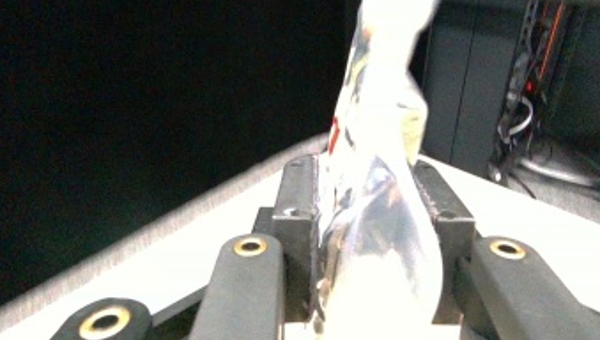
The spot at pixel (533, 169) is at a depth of 1.5 metres.
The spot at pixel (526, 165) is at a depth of 1.5 metres.
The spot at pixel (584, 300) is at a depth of 0.3 metres.
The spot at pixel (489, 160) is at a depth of 1.2 metres.
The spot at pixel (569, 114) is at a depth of 1.4 metres.
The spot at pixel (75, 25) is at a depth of 0.7 metres.
